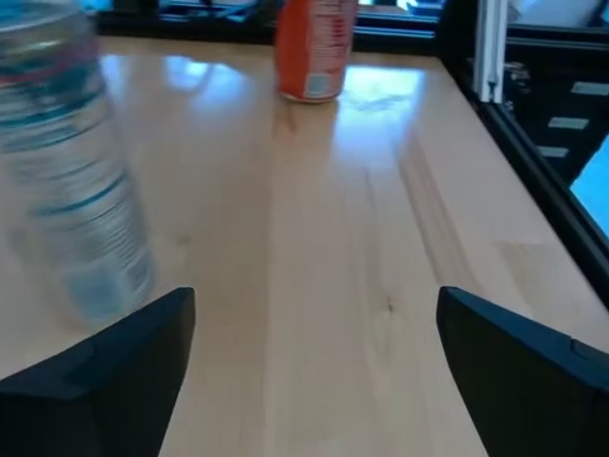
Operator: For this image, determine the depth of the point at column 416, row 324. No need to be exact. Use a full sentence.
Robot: The distance between the camera and the point at column 416, row 324 comes out to 21 centimeters.
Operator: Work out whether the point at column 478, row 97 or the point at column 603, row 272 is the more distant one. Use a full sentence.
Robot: Out of the point at column 478, row 97 and the point at column 603, row 272, the one further from the camera is the point at column 478, row 97.
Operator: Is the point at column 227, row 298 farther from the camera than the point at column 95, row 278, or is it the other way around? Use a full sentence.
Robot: Seen from the camera, of the point at column 227, row 298 and the point at column 95, row 278 the further one is the point at column 227, row 298.
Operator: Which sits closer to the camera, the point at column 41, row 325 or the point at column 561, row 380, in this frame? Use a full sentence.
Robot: Comparing how far the point at column 41, row 325 and the point at column 561, row 380 are from the camera, the nearer is the point at column 561, row 380.
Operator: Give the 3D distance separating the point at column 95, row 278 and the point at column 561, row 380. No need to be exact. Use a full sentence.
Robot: distance from the point at column 95, row 278 to the point at column 561, row 380 is roughly 16 centimeters
